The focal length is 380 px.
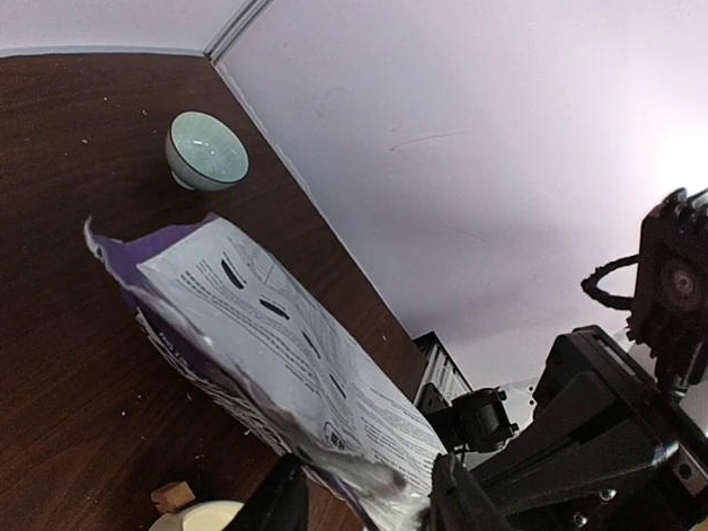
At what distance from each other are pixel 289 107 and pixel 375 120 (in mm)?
168

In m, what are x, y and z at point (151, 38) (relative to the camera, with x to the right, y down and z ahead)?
(-0.337, -0.376, 0.494)

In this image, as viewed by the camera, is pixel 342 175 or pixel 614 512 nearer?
pixel 614 512

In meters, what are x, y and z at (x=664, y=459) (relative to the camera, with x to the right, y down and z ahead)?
(0.100, 0.062, 0.082)

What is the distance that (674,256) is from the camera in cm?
7.6

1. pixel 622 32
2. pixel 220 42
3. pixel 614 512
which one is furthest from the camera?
pixel 220 42

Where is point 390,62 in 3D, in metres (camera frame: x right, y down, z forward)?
(0.058, -0.336, 0.566)

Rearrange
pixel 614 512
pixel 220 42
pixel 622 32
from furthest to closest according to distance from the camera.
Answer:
pixel 220 42 > pixel 622 32 > pixel 614 512

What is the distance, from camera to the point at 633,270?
21.44 inches

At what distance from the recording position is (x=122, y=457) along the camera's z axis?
235 mm

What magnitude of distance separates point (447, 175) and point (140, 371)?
0.526 metres

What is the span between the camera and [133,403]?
10.50 inches

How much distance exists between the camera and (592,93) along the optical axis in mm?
469

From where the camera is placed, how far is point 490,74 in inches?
20.47

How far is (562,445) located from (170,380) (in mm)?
312

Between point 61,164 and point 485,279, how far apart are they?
0.650 metres

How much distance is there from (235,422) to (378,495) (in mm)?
259

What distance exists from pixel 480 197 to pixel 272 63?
1.479 ft

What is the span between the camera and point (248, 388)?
0.391 ft

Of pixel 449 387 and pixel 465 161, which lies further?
pixel 449 387

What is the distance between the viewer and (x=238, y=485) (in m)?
0.298

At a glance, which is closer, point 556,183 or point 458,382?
point 556,183

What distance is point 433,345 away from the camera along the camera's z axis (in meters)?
0.711
